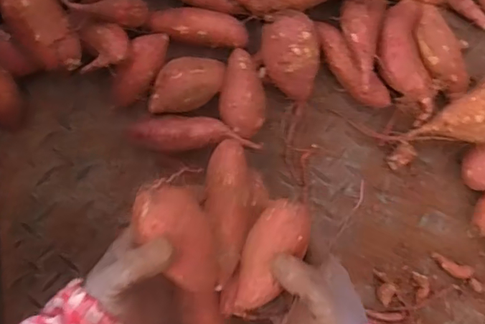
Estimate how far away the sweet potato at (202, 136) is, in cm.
50.3
